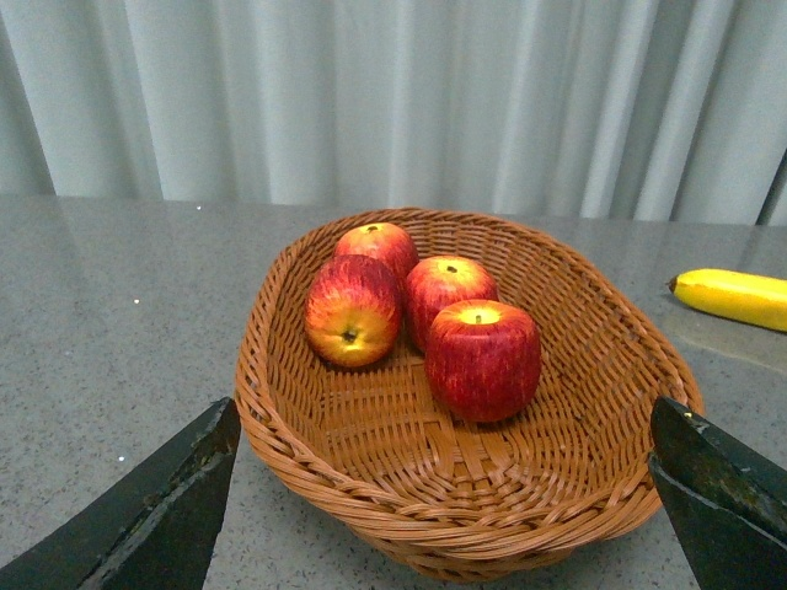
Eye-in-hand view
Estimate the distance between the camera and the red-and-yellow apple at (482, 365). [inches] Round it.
10
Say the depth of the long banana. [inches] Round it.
17
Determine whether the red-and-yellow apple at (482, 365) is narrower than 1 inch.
no
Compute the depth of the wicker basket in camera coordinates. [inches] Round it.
7
